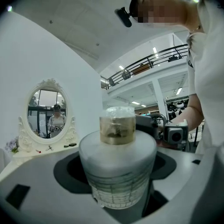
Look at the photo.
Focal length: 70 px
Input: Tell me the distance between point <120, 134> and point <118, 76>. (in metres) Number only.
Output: 3.94
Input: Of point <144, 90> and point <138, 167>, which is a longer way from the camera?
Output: point <144, 90>
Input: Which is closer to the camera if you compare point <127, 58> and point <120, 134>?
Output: point <120, 134>
